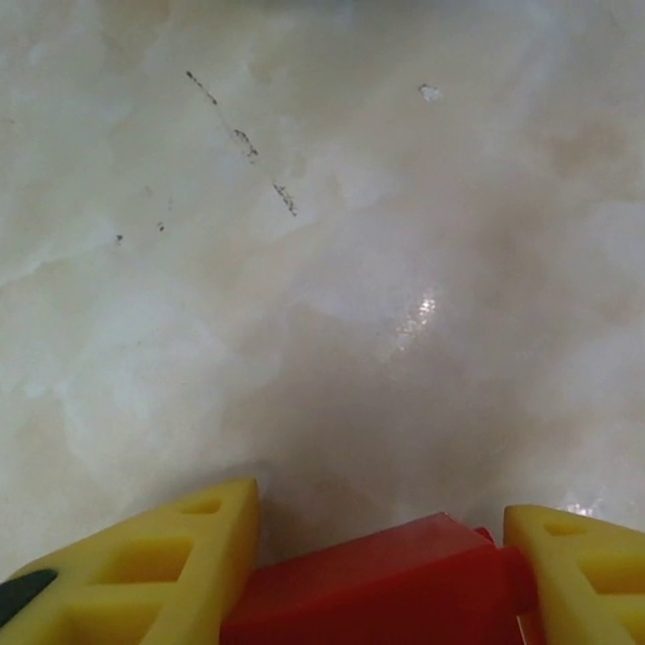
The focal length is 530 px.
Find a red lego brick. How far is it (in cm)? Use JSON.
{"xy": [430, 581], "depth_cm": 7.3}
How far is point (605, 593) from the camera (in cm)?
7.0
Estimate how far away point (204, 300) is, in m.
0.103
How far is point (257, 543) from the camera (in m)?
0.071
